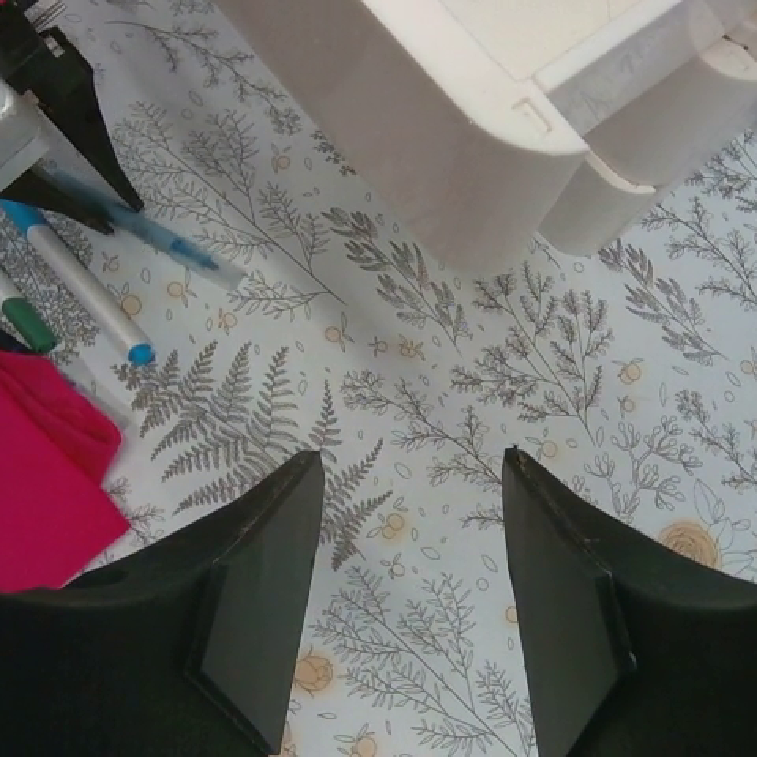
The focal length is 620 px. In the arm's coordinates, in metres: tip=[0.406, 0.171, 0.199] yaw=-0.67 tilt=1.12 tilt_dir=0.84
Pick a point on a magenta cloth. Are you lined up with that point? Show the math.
Magenta cloth: at (11, 508)
Spot straight below the gripper: (367, 506)
Offset right in the image ≈ -0.169 m
Offset up in the image ≈ -0.005 m
Image right, in the arm's axes = (cos(yaw), sin(yaw)) = (cos(-0.67), sin(-0.67)) = (0.784, -0.621)
Image up, in the arm's axes = (-sin(yaw), cos(yaw)) = (0.621, 0.784)
Move = offset right · image right + offset up · image up = -0.169 · (0.784, -0.621) + (-0.005) · (0.621, 0.784) = (-0.136, 0.101) m
Target = tip + move = (0.406, 0.171) + (-0.136, 0.101) = (0.270, 0.272) m
Length of the move = √((-0.136)² + 0.101²) = 0.169 m
Lined up (within 0.02 m)? 0.169 ≥ 0.02, so no
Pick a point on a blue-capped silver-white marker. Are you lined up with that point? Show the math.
Blue-capped silver-white marker: at (89, 290)
Spot straight below the gripper: (367, 506)
Offset right in the image ≈ -0.151 m
Offset up in the image ≈ 0.110 m
Image right, in the arm's axes = (cos(yaw), sin(yaw)) = (cos(-0.67), sin(-0.67)) = (0.784, -0.621)
Image up, in the arm's axes = (-sin(yaw), cos(yaw)) = (0.621, 0.784)
Move = offset right · image right + offset up · image up = -0.151 · (0.784, -0.621) + 0.110 · (0.621, 0.784) = (-0.050, 0.180) m
Target = tip + move = (0.406, 0.171) + (-0.050, 0.180) = (0.356, 0.351) m
Length of the move = √((-0.050)² + 0.180²) = 0.187 m
Lined up (within 0.02 m)? 0.187 ≥ 0.02, so no
